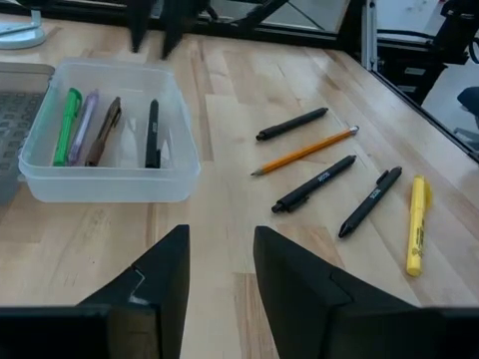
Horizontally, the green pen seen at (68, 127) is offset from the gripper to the left.
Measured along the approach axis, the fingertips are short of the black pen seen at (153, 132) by 24.0 centimeters.
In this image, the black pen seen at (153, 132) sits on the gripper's left.
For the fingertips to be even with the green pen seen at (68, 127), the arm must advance 22.6 centimeters.
